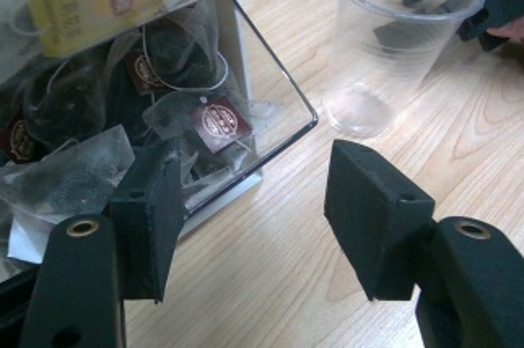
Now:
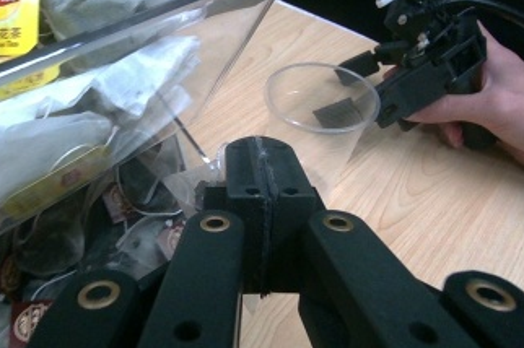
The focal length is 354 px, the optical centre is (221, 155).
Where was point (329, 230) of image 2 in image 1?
on the gripper
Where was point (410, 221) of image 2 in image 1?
[490, 151]
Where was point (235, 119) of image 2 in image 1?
[280, 39]
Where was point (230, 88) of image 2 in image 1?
[273, 7]
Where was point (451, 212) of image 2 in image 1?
out of view
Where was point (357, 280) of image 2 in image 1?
on the gripper
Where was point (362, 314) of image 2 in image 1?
on the gripper
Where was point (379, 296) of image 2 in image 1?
on the gripper
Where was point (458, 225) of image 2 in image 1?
out of view
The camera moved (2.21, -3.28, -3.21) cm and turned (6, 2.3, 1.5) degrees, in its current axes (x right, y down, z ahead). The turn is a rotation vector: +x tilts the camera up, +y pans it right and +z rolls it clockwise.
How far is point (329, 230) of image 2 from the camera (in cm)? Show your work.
Match in image 1: it moves with the camera, so can't triangulate
Estimated depth: about 7.2 cm
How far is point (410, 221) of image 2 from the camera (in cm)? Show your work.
Match in image 1: (490, 151)
Lens distortion: small
With the camera's turn undone = (490, 151) rotated by (-6, -2.3, -1.5) degrees = (469, 181)
Shift in x = 469 - 410 = 59 px
Pixels from centre = 469 - 221 = 248 px
Depth = (focal length * move right - pixels from centre * move ahead) / shift = (354 * 2.21 - 248 * (-3.21)) / 59 = (782.34 - (-796.08)) / 59 = 1578.42 / 59 = 26.8 cm
